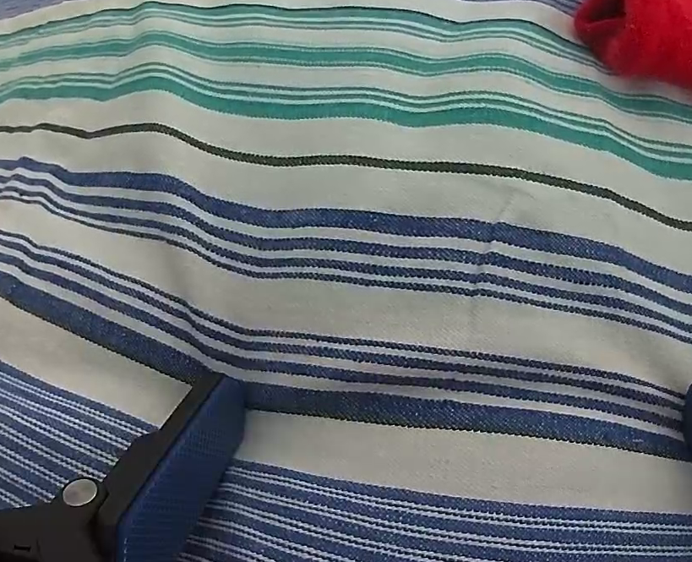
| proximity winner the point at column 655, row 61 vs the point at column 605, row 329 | The point at column 605, row 329 |
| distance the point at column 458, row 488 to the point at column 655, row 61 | 11.4cm |
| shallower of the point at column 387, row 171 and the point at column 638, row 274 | The point at column 638, row 274 |
